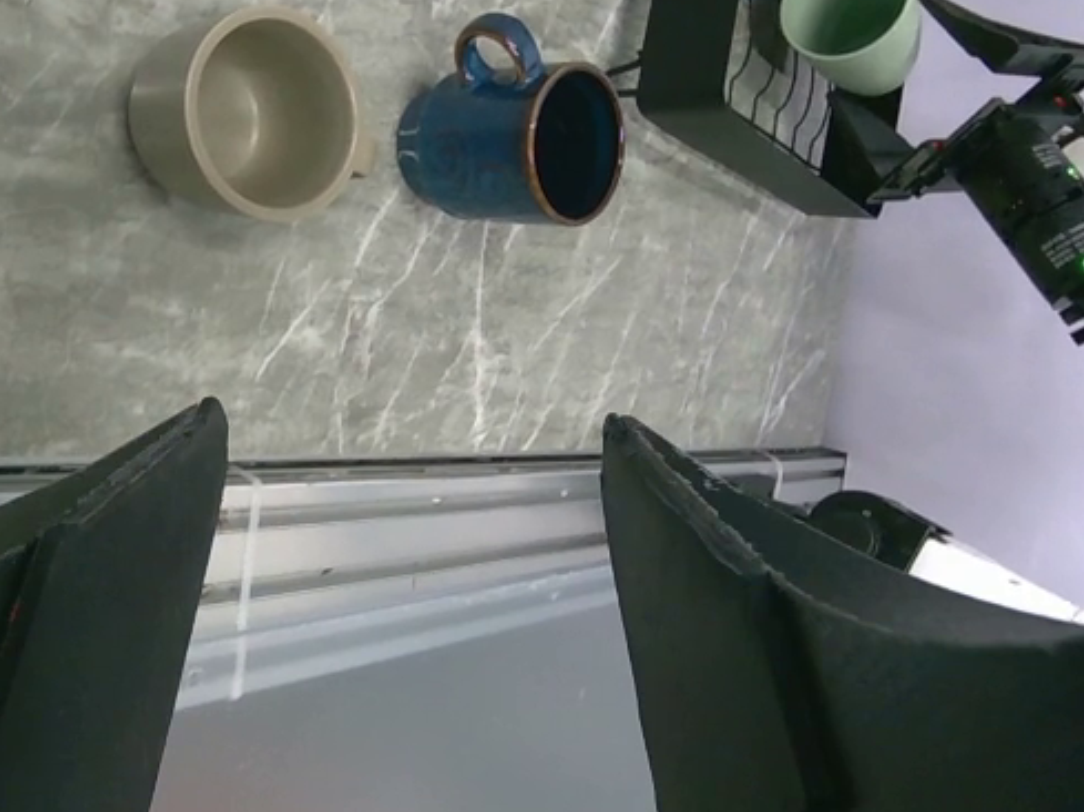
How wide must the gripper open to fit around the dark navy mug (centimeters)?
9
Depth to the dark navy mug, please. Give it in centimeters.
32
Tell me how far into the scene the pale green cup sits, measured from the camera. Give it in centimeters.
56
